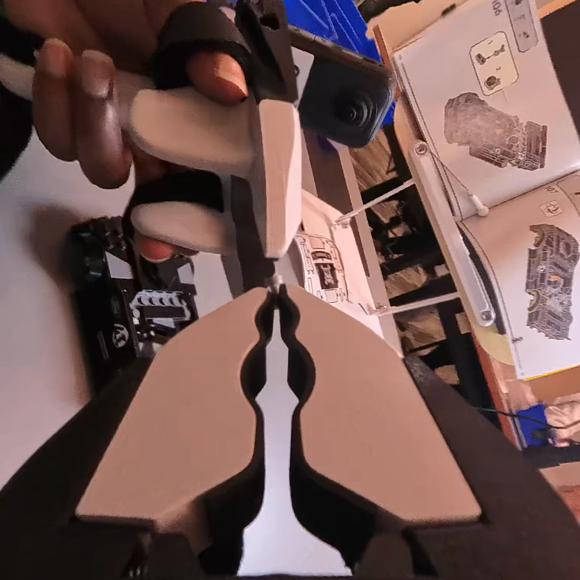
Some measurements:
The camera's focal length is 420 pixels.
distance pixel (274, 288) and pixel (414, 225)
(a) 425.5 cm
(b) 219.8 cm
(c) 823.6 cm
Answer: b
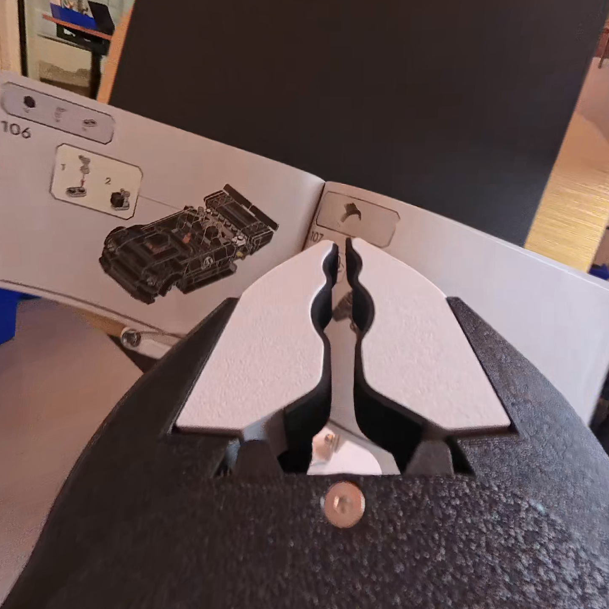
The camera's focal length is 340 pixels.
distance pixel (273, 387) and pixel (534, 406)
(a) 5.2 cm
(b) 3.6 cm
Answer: a
